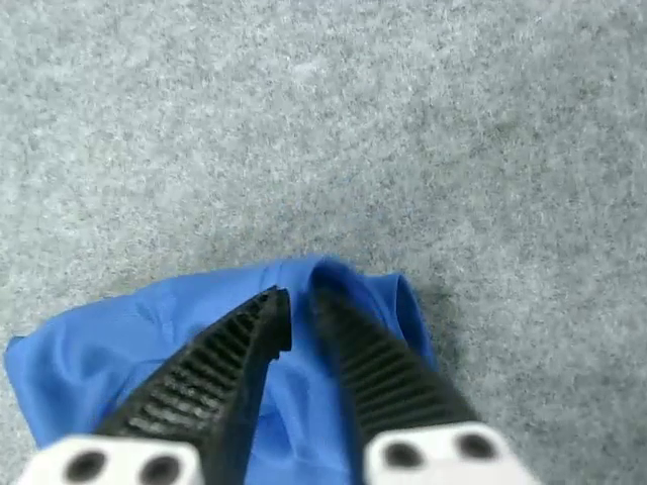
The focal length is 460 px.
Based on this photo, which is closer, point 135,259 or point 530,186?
point 530,186

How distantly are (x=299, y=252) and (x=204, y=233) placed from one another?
0.05m

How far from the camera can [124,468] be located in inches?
2.83

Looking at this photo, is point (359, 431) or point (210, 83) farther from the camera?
point (210, 83)

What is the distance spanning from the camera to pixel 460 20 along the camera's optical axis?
17.7 centimetres

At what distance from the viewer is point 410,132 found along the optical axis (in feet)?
0.59

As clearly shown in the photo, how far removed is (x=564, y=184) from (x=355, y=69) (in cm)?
9.1

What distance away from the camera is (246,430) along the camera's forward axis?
0.10m

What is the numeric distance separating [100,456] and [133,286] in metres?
0.15

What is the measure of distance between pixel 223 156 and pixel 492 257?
0.12m

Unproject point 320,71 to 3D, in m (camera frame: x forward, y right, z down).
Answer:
(0.192, 0.001, -0.069)

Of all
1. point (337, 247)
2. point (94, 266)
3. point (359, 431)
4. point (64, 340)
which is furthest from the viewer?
point (94, 266)

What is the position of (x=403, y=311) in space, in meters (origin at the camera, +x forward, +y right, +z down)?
(0.157, 0.029, 0.026)

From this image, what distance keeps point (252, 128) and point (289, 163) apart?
0.02m

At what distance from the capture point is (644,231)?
16.0 cm

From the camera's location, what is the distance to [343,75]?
0.622ft

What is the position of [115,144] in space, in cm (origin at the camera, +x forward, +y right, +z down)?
(22.1, -9.7, -4.4)

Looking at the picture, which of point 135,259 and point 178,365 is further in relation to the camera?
point 135,259

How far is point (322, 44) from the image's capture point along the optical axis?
19.2cm

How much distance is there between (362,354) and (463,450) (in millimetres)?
32

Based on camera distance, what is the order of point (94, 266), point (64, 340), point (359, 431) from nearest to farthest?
point (359, 431), point (64, 340), point (94, 266)

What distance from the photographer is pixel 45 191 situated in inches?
9.15

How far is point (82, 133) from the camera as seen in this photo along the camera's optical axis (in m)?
0.23
